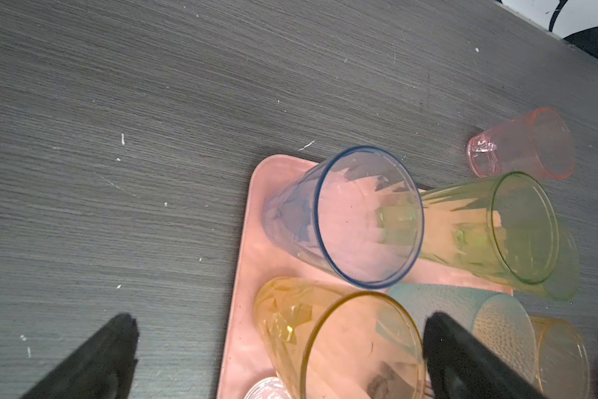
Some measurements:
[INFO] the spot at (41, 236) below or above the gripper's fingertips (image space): above
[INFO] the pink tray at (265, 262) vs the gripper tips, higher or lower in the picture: higher
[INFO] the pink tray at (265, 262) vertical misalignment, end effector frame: 13.3cm down
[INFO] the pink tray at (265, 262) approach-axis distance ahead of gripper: 16.5cm
